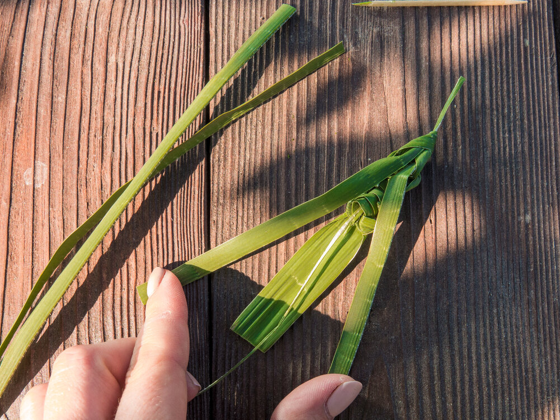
1. Give me the range from the camera to the bamboo skewer. Give it in centimetres. Digits only.
24.2
2. Tell me the distance from the viewpoint to the green grass blade seen at column 97, row 236. Give it in centimetres. Digits only.
22.0
3. Distance between the spot at column 480, row 34 and the green grass blade seen at column 97, row 236 please
Give it in centimetres. Digits only.
19.1
4. the depth at the spot at column 547, row 405, in centimetres? Digits only.
21.8
5. In this picture, how far from the camera is the spot at column 479, row 252, in centimetres? Digits only.
22.7
